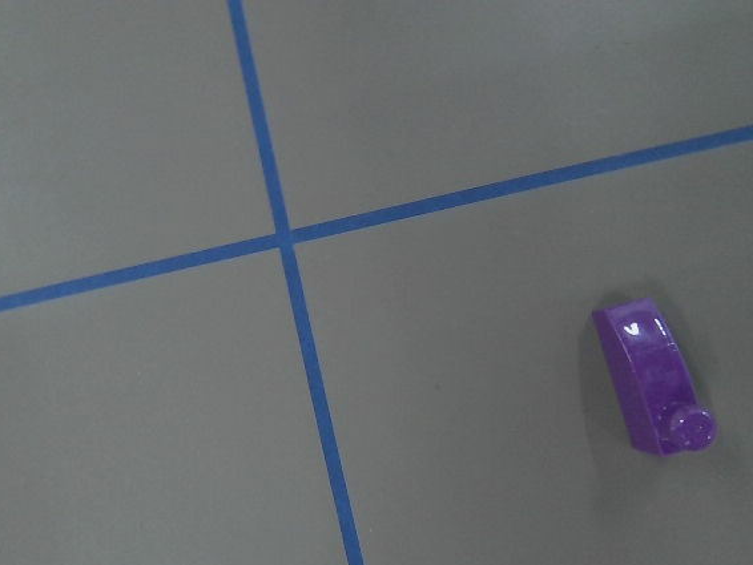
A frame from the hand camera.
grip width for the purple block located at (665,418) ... 4.3 centimetres.
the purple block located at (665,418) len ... 9.5 centimetres.
